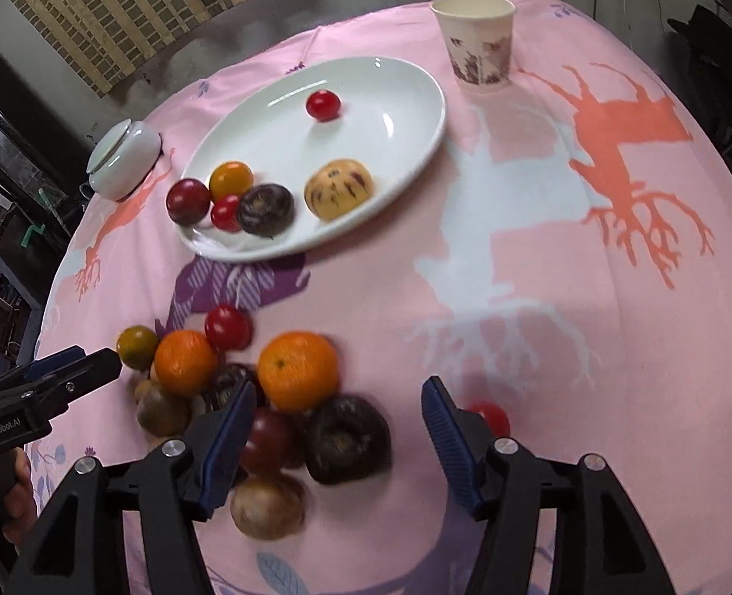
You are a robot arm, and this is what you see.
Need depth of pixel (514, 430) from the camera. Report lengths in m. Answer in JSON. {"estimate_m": 0.143}
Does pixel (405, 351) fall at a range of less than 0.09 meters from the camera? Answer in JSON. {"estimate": false}
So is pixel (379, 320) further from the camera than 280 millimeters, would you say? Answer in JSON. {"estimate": false}
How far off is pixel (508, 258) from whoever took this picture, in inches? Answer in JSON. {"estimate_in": 6.9}
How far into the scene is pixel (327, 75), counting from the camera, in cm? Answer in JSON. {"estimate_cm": 29.0}
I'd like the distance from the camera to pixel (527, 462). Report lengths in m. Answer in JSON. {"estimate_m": 0.067}
